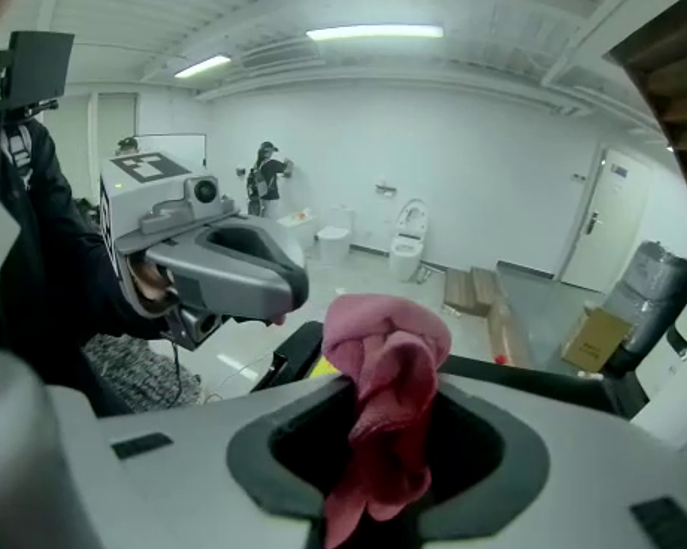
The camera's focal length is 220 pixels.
viewer distance to the point at (400, 105) ... 245 centimetres.
the crumpled pink cloth @ (390, 327) distance from lens ... 10 centimetres.
distance camera to the point at (501, 290) ... 230 centimetres.
camera depth of the point at (348, 94) ... 266 centimetres.
the point at (527, 135) distance from viewpoint ... 192 centimetres.
